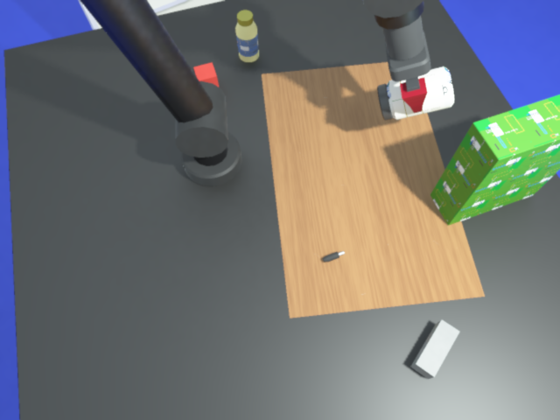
- Using depth, how far is the bottle at <247, 37> from the point at <434, 85>? I need it in cm. Round it. Just the number.
= 39
- If I'm looking through this camera, how far away is the block at <435, 349>? I need it in cm. Round it. Just the number.
= 65
- Compute the depth of the point at <538, 174> in camera coordinates. I need it in cm. Round it. Just the number.
= 69
- camera to the bottle at <247, 37> distance pls
I need it in cm. Round it. Just the number.
= 88
- The jar at <432, 101> from the point at <528, 283>, distance? I need it in cm. Round it. Just the number.
= 33
- Tell me the distance from the viewpoint to the point at <453, 213>. I need it in cm. Round it. Just the number.
= 73
- I'd like the distance from the camera to the jar at <432, 101>. I need it in cm. Round it. Just the number.
= 69
- Which object, the point at <434, 85> or the point at <227, 171>, has more distance to the camera?
= point at <227, 171>
